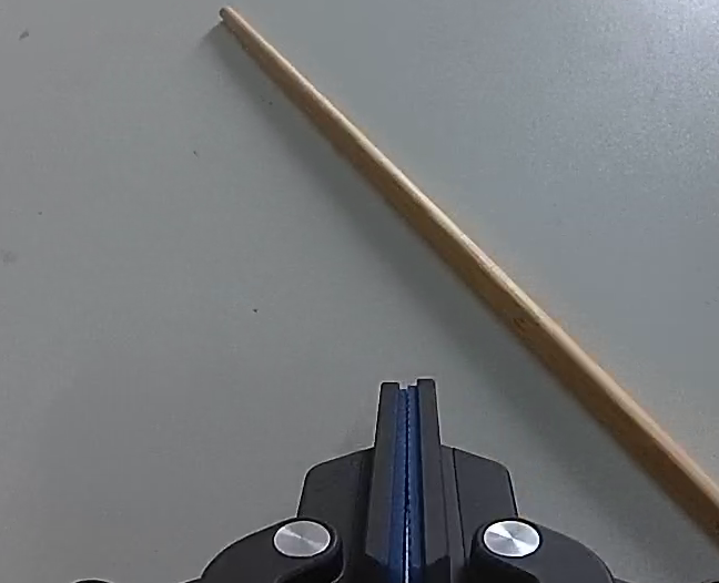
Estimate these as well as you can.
Query: Find the depth of pixel (444, 359). Use cm.
Result: 14.8 centimetres.
Query: Pixel (120, 10) from pixel (560, 140), distance? Use cm.
Result: 15.7 centimetres.
Query: Which one is deeper in the image, pixel (684, 500) or pixel (560, 140)?
Result: Pixel (560, 140).
